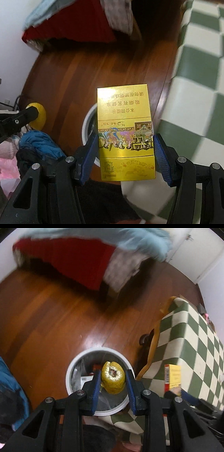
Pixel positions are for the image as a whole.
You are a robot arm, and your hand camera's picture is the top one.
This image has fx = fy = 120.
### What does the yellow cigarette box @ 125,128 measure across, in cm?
Probably around 5.3 centimetres.

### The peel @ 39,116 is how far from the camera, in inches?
Approximately 5.7 inches.

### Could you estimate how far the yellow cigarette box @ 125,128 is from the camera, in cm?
It's roughly 11.3 centimetres from the lens.

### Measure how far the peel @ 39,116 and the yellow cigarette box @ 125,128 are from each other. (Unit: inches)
roughly 5.1 inches

